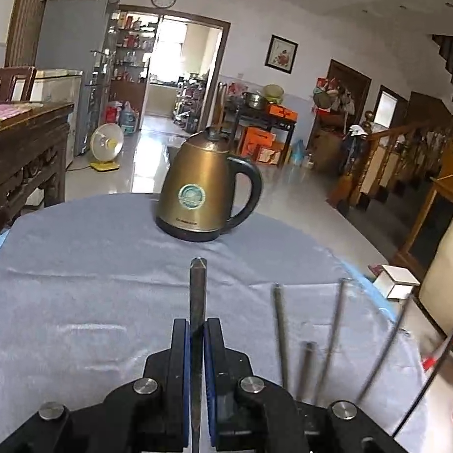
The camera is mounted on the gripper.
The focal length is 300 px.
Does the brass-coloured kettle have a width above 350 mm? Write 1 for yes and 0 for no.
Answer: 0
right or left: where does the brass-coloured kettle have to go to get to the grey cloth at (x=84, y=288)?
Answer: left
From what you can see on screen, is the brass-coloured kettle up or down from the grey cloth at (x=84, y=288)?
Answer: up
